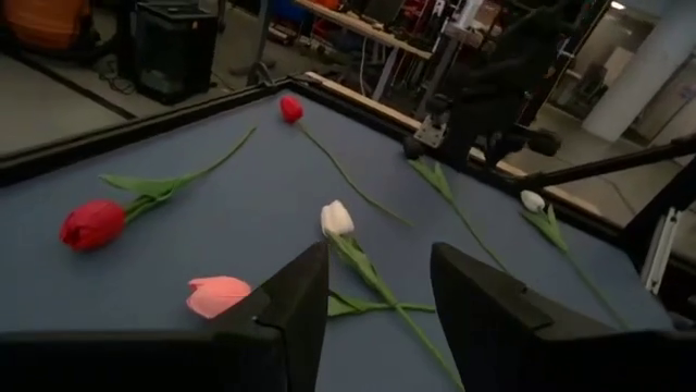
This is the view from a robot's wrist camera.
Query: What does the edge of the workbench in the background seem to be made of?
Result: It looks like it's made of wood.
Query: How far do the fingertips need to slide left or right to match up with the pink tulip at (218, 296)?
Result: Left: 4.3 inches.
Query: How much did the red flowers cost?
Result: Can't tell from a photo.
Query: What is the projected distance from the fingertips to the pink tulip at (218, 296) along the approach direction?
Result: 4.8 inches.
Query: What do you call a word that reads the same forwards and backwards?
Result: It's called a palindrome.
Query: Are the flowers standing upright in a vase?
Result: No, they are lying flat and spread out on the table.
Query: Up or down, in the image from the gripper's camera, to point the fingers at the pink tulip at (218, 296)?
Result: Down.
